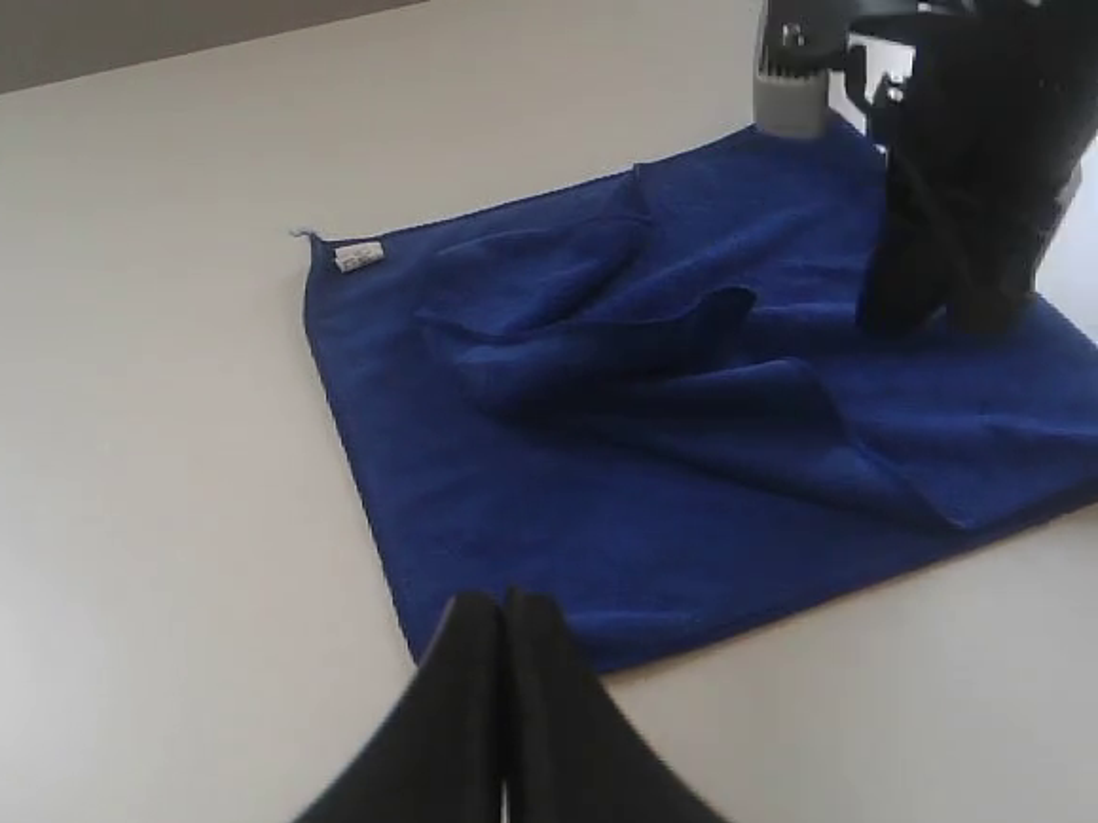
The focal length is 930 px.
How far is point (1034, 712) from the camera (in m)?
0.327
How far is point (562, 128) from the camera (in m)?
0.605
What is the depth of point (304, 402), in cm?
45.3
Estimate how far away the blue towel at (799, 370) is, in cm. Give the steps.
Physical size ≈ 33.3 cm
Edge pixels: (356, 480), (1052, 308)
Apparent size = √((1052 − 356)² + (480 − 308)²) = 717 px
Depth = focal length × physical size / apparent size = 930 × 33.3 / 717 = 43.2 cm
